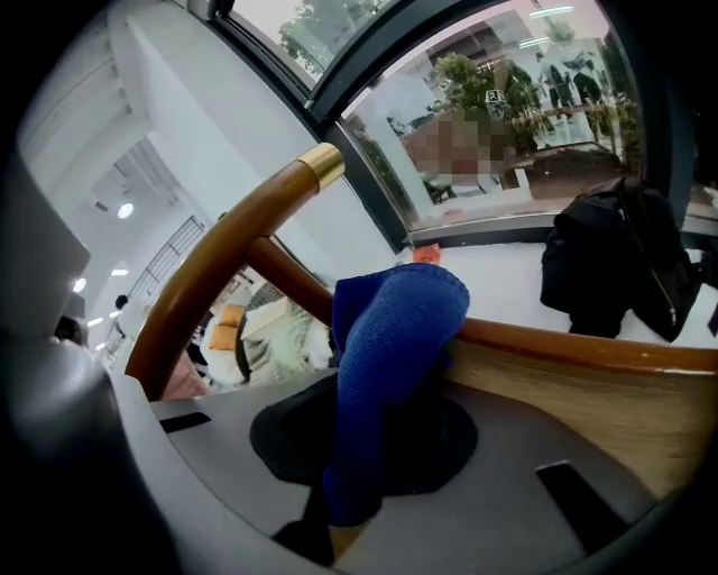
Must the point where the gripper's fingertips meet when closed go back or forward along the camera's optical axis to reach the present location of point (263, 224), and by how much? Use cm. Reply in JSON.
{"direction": "back", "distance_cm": 2.8}

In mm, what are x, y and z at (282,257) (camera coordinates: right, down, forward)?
(-55, -18, 101)

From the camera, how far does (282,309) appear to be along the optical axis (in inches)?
24.72

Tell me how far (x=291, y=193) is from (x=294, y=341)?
520 mm

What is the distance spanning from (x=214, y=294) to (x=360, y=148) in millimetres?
721

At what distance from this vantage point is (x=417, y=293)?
0.07 metres

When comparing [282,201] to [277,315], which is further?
[277,315]

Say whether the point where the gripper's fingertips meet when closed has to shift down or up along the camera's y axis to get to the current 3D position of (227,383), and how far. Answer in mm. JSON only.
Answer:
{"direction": "down", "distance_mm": 501}

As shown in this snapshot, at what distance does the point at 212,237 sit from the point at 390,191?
2.398 ft

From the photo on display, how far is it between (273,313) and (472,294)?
2.302 ft

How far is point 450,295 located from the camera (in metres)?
0.07

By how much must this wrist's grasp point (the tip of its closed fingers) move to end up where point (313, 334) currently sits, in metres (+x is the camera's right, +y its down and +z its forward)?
(-0.184, 0.115, 0.466)

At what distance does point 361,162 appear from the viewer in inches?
22.26

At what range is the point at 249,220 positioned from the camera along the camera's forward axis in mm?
74

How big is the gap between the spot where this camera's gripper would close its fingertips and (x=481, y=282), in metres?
0.45

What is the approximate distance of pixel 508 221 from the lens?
0.41m

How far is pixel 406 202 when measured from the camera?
0.74 meters

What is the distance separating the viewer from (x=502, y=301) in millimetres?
343

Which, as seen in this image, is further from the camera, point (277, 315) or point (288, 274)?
point (277, 315)

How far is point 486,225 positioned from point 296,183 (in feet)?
1.93

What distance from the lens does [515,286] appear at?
338mm

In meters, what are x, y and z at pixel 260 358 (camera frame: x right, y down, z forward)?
(-0.412, 0.279, 0.563)

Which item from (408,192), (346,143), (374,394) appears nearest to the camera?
(374,394)

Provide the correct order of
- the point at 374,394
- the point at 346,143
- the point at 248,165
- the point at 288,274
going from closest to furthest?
the point at 374,394 → the point at 288,274 → the point at 248,165 → the point at 346,143

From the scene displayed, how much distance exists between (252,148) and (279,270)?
1.762 ft

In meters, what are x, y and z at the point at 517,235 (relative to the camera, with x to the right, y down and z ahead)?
(0.434, -0.148, 0.386)

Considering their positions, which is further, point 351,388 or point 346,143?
point 346,143
